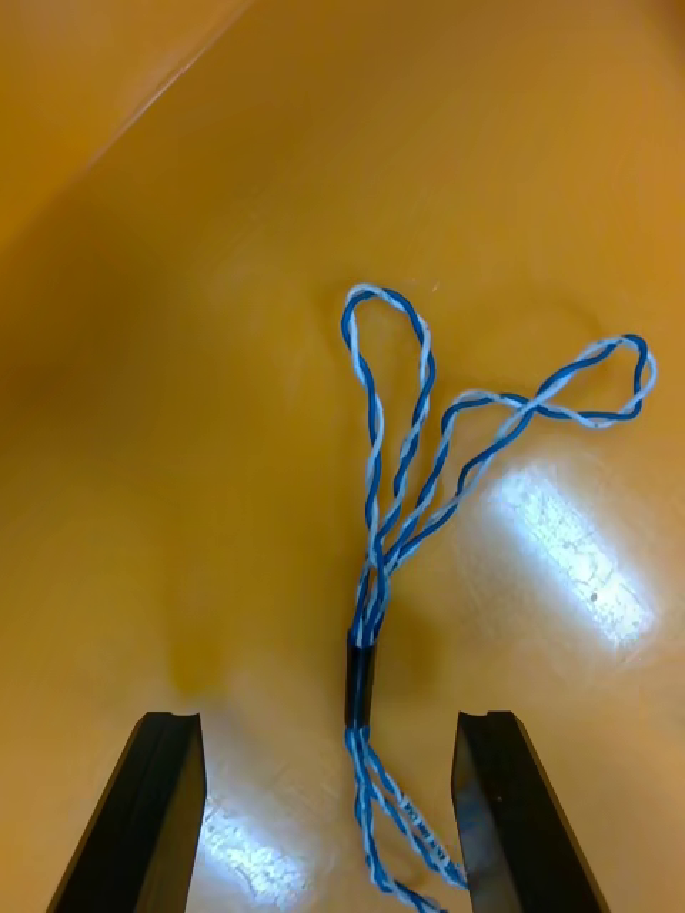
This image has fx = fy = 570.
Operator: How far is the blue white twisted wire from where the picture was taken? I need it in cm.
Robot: 10.7
